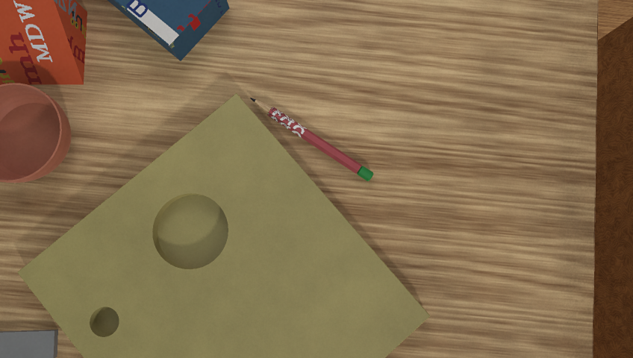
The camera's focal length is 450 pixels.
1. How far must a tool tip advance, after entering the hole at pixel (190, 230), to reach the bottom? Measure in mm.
10
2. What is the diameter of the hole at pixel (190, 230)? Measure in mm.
53
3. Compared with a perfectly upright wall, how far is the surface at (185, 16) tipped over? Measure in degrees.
90
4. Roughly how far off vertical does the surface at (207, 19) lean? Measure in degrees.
0
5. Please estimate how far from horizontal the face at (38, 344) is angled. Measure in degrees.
0
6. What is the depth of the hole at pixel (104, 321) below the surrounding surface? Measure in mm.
10
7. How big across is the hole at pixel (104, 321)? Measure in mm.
20
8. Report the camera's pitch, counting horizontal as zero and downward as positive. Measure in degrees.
83
